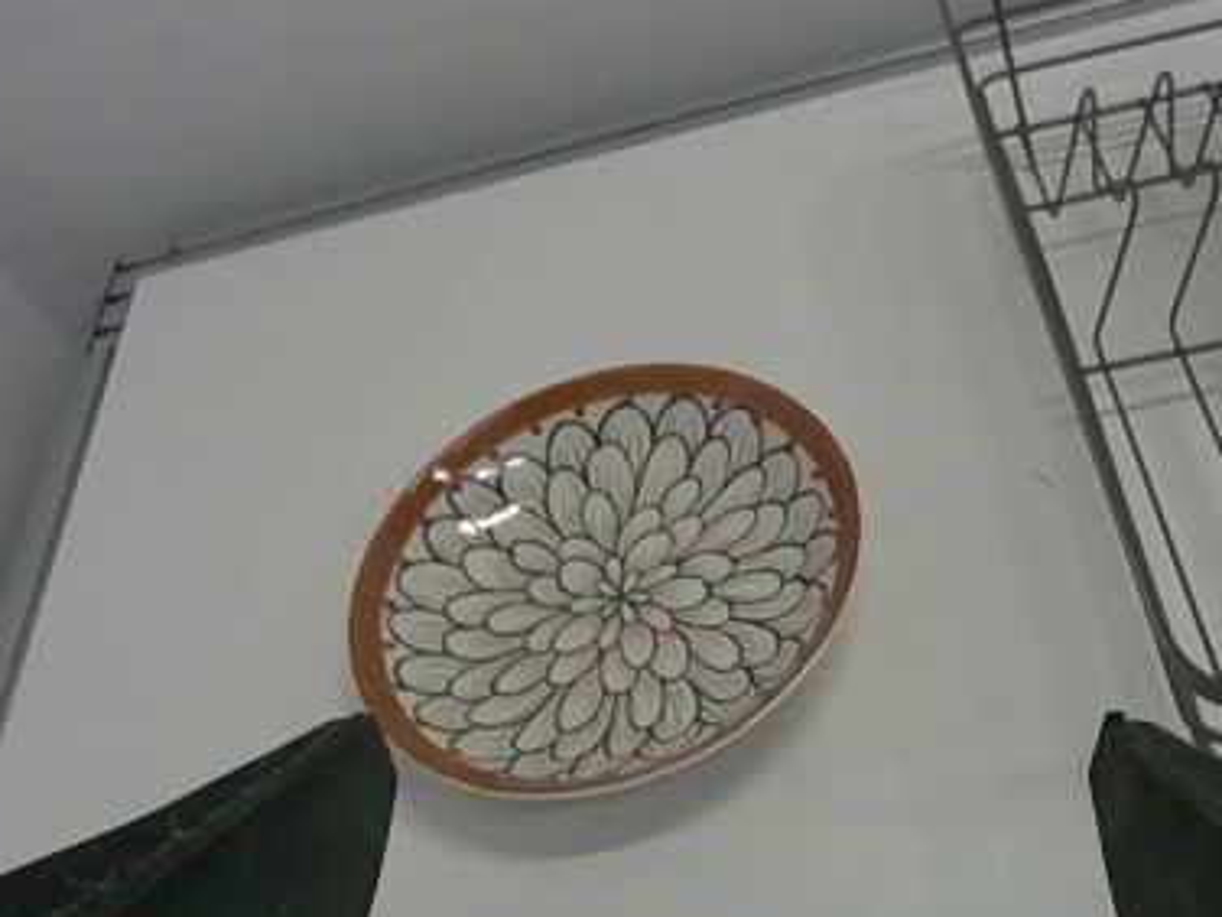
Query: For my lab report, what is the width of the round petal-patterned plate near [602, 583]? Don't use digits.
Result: eight inches
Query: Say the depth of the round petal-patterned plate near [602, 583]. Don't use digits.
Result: twenty inches
